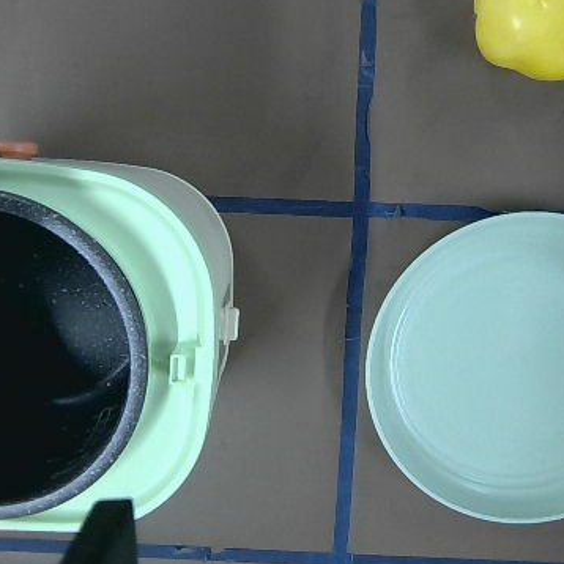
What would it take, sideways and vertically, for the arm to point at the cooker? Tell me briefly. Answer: That's 5.9 cm left and 4.3 cm up.
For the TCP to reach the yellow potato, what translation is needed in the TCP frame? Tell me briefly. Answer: It needs 12.6 cm right, 16.1 cm up and 26.1 cm forward.
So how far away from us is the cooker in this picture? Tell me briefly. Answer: 30.3 cm, roughly.
